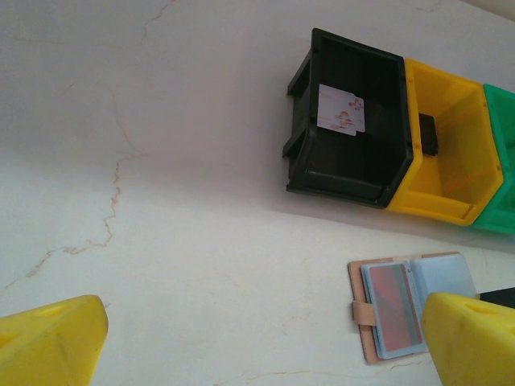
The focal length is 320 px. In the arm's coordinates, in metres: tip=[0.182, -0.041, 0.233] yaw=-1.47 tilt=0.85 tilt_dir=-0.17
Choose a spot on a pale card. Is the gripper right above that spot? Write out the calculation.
Pale card: at (342, 109)
Going straight down, the gripper lands at: (192, 311)
Offset right in the image ~ 0.175 m
Offset up in the image ~ 0.247 m
Image right, in the arm's axes = (cos(yaw), sin(yaw)) = (cos(-1.47), sin(-1.47)) = (0.101, -0.995)
Image up, in the arm's axes = (-sin(yaw), cos(yaw)) = (0.995, 0.101)
Move = offset right * image right + offset up * image up = 0.175 * (0.101, -0.995) + 0.247 * (0.995, 0.101) = (0.263, -0.149) m
Target = tip + move = (0.182, -0.041) + (0.263, -0.149) = (0.445, -0.190) m
Distance to move = sqrt(0.263**2 + (-0.149)**2) = 0.302 m
Lined up (within 0.02 m)? 0.302 >= 0.02, so no
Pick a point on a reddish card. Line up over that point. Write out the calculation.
Reddish card: at (394, 309)
Going straight down, the gripper lands at: (192, 311)
Offset right in the image ~ 0.213 m
Offset up in the image ~ 0.002 m
Image right, in the arm's axes = (cos(yaw), sin(yaw)) = (cos(-1.47), sin(-1.47)) = (0.101, -0.995)
Image up, in the arm's axes = (-sin(yaw), cos(yaw)) = (0.995, 0.101)
Move = offset right * image right + offset up * image up = 0.213 * (0.101, -0.995) + 0.002 * (0.995, 0.101) = (0.024, -0.212) m
Target = tip + move = (0.182, -0.041) + (0.024, -0.212) = (0.206, -0.253) m
Distance to move = sqrt(0.024**2 + (-0.212)**2) = 0.213 m
Lined up to begin with (within 0.02 m)? 0.213 >= 0.02, so no
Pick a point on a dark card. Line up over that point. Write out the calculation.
Dark card: at (428, 133)
Going straight down, the gripper lands at: (192, 311)
Offset right in the image ~ 0.309 m
Offset up in the image ~ 0.232 m
Image right, in the arm's axes = (cos(yaw), sin(yaw)) = (cos(-1.47), sin(-1.47)) = (0.101, -0.995)
Image up, in the arm's axes = (-sin(yaw), cos(yaw)) = (0.995, 0.101)
Move = offset right * image right + offset up * image up = 0.309 * (0.101, -0.995) + 0.232 * (0.995, 0.101) = (0.262, -0.284) m
Target = tip + move = (0.182, -0.041) + (0.262, -0.284) = (0.444, -0.325) m
Distance to move = sqrt(0.262**2 + (-0.284)**2) = 0.386 m
Lined up to begin with (within 0.02 m)? 0.386 >= 0.02, so no
